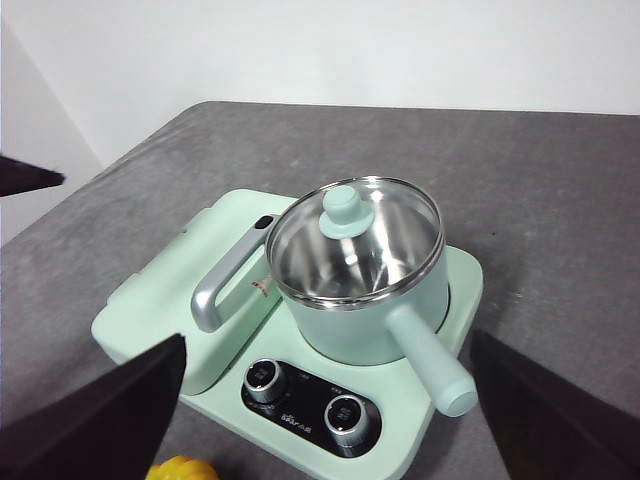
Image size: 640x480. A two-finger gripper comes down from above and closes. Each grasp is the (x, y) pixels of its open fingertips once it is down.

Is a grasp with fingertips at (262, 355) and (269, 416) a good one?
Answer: Yes

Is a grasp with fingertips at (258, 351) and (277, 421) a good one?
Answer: Yes

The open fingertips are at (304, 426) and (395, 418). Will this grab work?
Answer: Yes

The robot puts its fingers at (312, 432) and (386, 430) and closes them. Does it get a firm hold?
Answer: Yes

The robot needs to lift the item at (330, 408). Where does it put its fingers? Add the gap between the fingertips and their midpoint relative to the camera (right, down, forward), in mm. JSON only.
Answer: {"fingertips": [[310, 427], [389, 420]], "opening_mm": 63, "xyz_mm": [17, 146, 355]}

